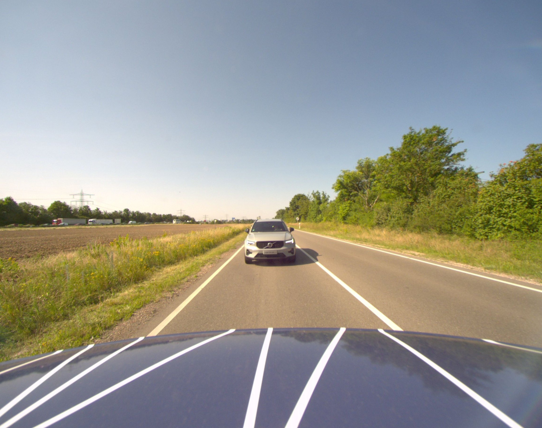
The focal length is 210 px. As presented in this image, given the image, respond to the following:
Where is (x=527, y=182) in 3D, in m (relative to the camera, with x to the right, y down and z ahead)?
(10.71, -1.29, 9.01)

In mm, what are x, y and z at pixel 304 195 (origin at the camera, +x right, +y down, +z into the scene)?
(9689, -5121, 61553)

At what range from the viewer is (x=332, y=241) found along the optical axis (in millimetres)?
16139

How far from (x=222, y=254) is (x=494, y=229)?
11779 mm

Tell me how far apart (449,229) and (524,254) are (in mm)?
3537

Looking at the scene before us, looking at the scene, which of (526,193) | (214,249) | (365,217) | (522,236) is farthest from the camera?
(365,217)

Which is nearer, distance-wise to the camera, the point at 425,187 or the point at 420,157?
the point at 425,187

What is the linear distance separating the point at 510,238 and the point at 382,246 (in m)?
5.38

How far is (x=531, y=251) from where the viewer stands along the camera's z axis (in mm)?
7221

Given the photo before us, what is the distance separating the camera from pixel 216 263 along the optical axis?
8.69 m

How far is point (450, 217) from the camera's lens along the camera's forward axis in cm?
1097

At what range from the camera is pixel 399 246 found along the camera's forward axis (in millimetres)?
11518

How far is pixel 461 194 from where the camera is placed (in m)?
11.5

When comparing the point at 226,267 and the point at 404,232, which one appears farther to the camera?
the point at 404,232

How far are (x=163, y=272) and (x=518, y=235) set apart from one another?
13032 millimetres

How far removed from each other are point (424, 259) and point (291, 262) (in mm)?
5425

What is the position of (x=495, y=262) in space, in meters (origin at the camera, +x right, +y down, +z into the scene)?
(7.80, 1.69, 7.38)

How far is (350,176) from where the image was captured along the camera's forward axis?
25552mm

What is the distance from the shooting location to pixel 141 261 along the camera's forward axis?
727 centimetres

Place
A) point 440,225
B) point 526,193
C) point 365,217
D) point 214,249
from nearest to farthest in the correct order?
1. point 526,193
2. point 440,225
3. point 214,249
4. point 365,217

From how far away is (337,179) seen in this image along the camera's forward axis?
88.6ft

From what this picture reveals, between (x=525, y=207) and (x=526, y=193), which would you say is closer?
(x=525, y=207)

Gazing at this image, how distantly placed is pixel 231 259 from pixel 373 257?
20.3ft
